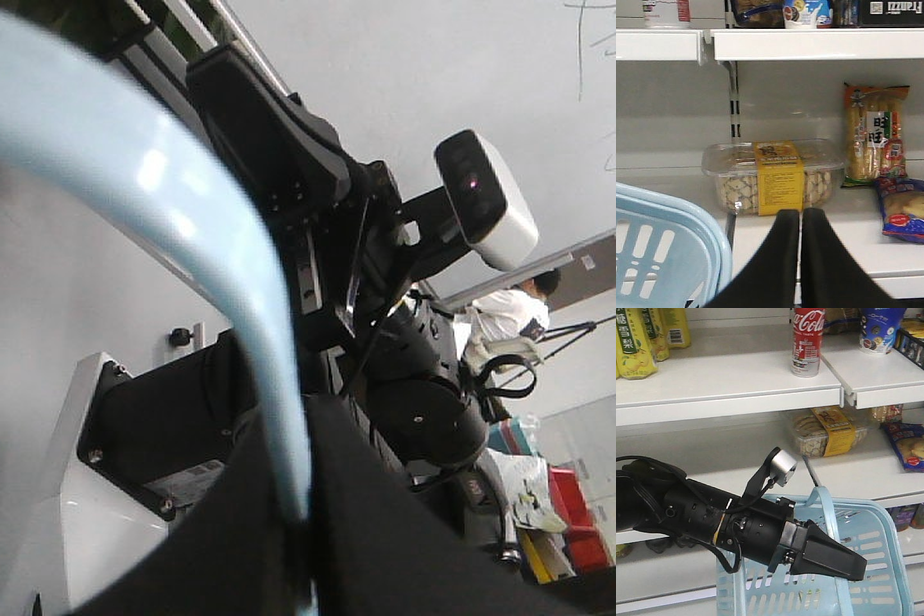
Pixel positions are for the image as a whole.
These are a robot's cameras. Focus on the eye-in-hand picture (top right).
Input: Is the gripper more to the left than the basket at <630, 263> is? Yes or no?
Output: No
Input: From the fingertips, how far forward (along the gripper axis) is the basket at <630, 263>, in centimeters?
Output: 15.6 centimeters
